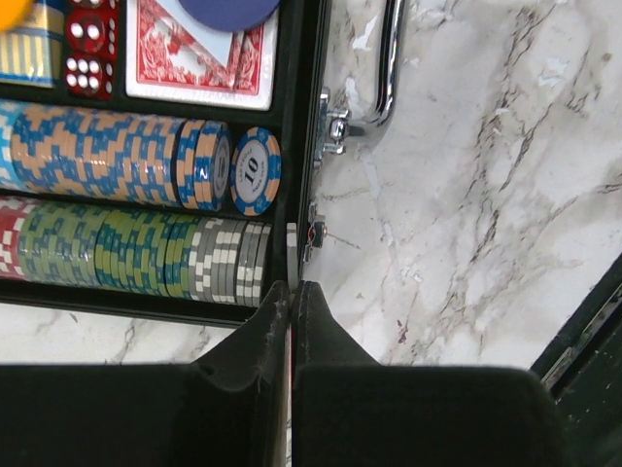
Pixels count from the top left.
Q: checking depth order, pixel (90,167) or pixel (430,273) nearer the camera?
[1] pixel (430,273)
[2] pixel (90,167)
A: [2] pixel (90,167)
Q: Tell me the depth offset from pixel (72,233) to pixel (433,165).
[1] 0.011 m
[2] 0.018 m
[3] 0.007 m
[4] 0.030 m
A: [4] 0.030 m
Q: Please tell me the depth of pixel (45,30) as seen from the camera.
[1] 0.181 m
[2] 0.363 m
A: [1] 0.181 m
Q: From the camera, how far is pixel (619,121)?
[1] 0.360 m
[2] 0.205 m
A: [2] 0.205 m
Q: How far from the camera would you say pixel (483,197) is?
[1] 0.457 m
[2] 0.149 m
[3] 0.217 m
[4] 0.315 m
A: [3] 0.217 m
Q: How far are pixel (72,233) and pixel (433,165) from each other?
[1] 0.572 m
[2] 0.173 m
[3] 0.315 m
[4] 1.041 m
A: [2] 0.173 m
